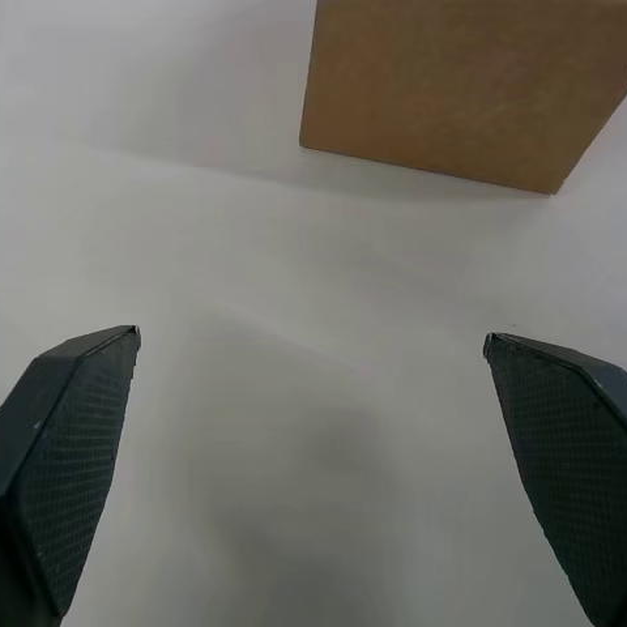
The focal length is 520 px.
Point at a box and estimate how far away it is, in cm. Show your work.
Position in the image: (473, 85)
Edges: (305, 97), (625, 97)
Span in pixels = 625 - 305 = 320 px
True span ≈ 8.8 cm
Distance from the camera = focal length · true span / span in pixels = 520 · 8.8 / 320 = 14.3 cm
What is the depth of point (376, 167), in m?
0.17
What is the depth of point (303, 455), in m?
0.11
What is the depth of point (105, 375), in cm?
8.4
